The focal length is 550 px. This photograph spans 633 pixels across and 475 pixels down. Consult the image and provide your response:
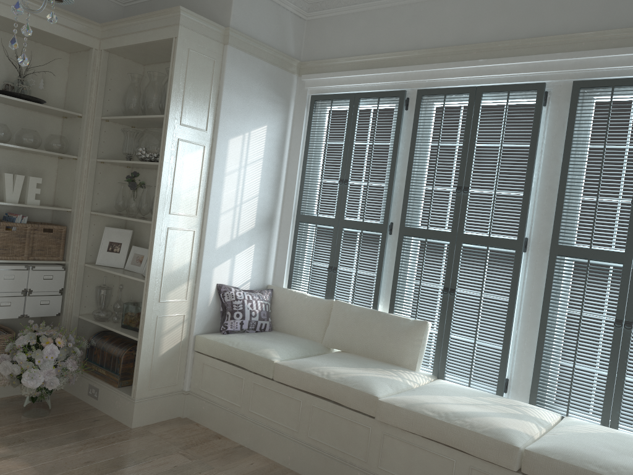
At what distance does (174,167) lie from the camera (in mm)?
3710

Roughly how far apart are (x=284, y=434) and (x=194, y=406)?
854 millimetres

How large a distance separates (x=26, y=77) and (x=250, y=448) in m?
3.20

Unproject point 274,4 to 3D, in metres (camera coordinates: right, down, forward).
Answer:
(-0.32, -1.80, 4.22)

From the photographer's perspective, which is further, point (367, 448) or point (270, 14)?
point (270, 14)

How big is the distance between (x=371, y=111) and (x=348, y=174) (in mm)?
508

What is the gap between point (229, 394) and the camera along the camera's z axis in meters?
3.75

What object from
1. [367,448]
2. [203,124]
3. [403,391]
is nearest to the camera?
[367,448]

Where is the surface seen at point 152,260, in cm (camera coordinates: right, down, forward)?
(-110, 15, 366)

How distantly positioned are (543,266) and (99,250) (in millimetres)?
3212

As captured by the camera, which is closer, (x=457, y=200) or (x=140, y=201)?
(x=457, y=200)

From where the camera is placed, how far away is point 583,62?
10.5 feet

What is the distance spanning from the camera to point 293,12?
438 centimetres

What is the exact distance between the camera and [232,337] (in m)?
3.91

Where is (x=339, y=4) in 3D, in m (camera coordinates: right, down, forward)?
(0.18, -1.83, 4.29)

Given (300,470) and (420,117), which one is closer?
(300,470)

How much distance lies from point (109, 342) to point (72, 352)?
33 centimetres

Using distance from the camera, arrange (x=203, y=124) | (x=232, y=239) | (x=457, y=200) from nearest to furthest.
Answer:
(x=457, y=200) → (x=203, y=124) → (x=232, y=239)

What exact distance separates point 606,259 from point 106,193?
11.7 ft

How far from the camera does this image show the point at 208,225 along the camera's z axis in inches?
156

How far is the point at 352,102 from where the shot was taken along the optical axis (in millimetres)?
4168

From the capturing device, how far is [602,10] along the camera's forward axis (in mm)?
3158

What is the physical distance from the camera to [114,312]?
4.34 meters
